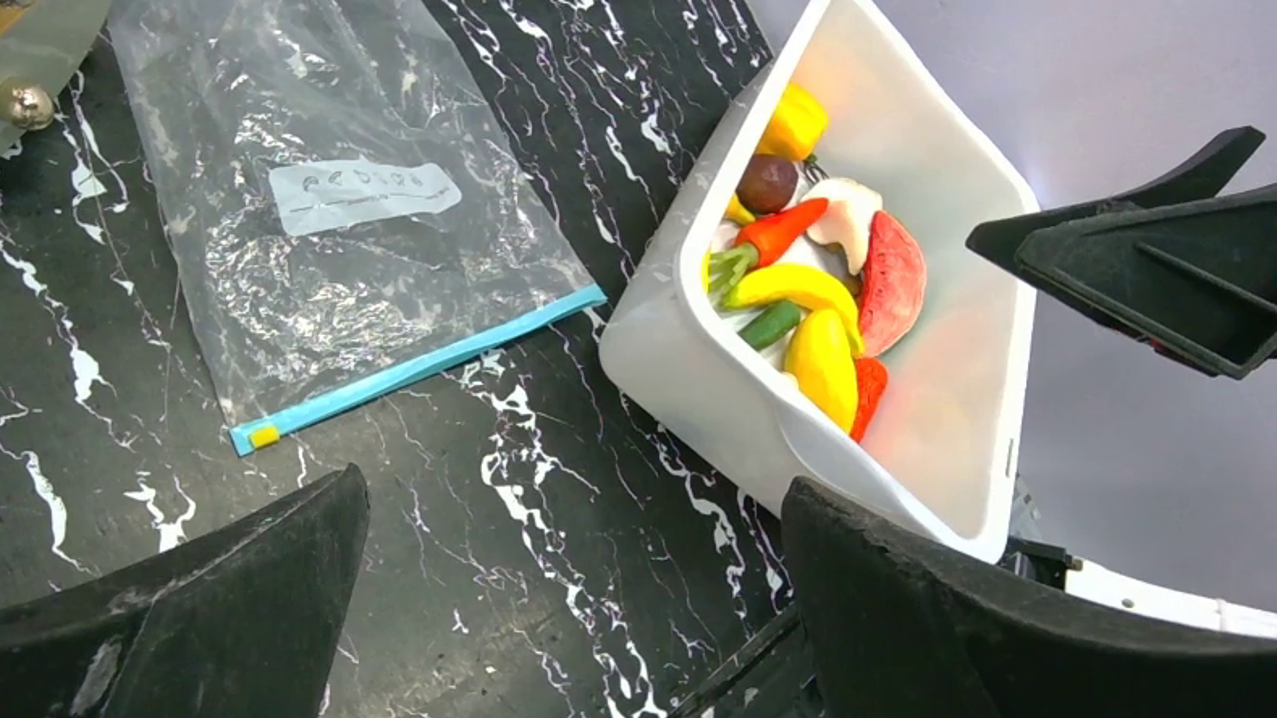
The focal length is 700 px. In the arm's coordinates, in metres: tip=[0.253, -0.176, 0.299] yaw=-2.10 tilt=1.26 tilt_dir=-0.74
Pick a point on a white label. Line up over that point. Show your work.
White label: pixel (332, 194)
Where the gripper would land: (291, 572)
Error right in the picture ≈ -0.007 m, after correcting for the viewing angle (in raw pixels, the point is right of the landing spot)
Error up in the picture ≈ 0.237 m
Picture right, in the arm's axes = (cos(yaw), sin(yaw)) = (cos(-2.10), sin(-2.10)) = (-0.505, -0.863)
Picture up, in the arm's axes = (-sin(yaw), cos(yaw)) = (0.863, -0.505)
Move = error right × picture right + error up × picture up = -0.007 × (-0.505, -0.863) + 0.237 × (0.863, -0.505) = (0.208, -0.114) m
New position = tip + move = (0.253, -0.176) + (0.208, -0.114) = (0.461, -0.290) m
Length of the move = √(0.208² + (-0.114)²) = 0.237 m
Lined up already (within 0.02 m)? 0.237 ≥ 0.02, so no
